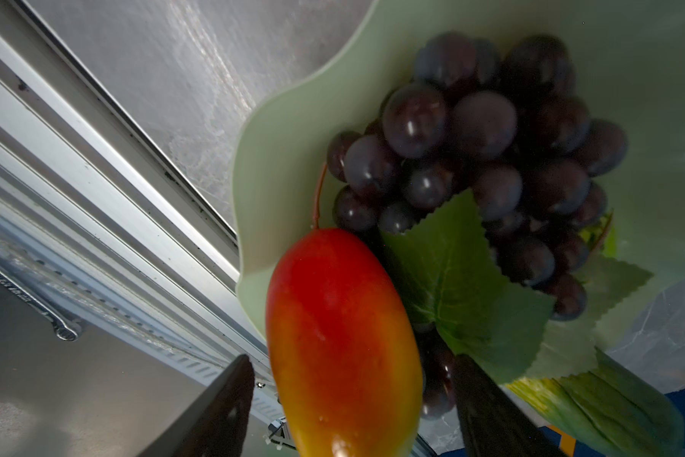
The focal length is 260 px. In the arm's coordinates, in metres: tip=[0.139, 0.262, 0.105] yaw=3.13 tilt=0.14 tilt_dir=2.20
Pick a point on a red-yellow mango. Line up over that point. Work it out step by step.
Red-yellow mango: pixel (344, 336)
Spot straight below the gripper: (347, 220)
Offset right in the picture ≈ -0.005 m
Offset up in the picture ≈ 0.028 m, ignoring height (the point only appears below the landing spot because of the viewpoint)
Picture right, in the arm's axes = (cos(yaw), sin(yaw)) = (cos(3.13), sin(3.13)) = (-1.000, 0.012)
Picture up, in the arm's axes = (-sin(yaw), cos(yaw)) = (-0.012, -1.000)
Move = offset right × picture right + offset up × picture up = -0.005 × (-1.000, 0.012) + 0.028 × (-0.012, -1.000) = (0.005, -0.028) m
Goal = tip + move = (0.139, 0.262) + (0.005, -0.028) = (0.144, 0.234) m
Distance to move = √(0.005² + (-0.028)²) = 0.028 m
Lined up to begin with (within 0.02 m)? 0.028 ≥ 0.02, so no
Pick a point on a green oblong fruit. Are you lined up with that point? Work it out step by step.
Green oblong fruit: pixel (593, 411)
Spot straight below the gripper: (347, 220)
Offset right in the picture ≈ 0.121 m
Offset up in the picture ≈ -0.053 m
Picture right, in the arm's axes = (cos(yaw), sin(yaw)) = (cos(3.13), sin(3.13)) = (-1.000, 0.012)
Picture up, in the arm's axes = (-sin(yaw), cos(yaw)) = (-0.012, -1.000)
Move = offset right × picture right + offset up × picture up = 0.121 × (-1.000, 0.012) + (-0.053) × (-0.012, -1.000) = (-0.120, 0.054) m
Goal = tip + move = (0.139, 0.262) + (-0.120, 0.054) = (0.019, 0.316) m
Distance to move = √((-0.120)² + 0.054²) = 0.132 m
Lined up (within 0.02 m)? 0.132 ≥ 0.02, so no
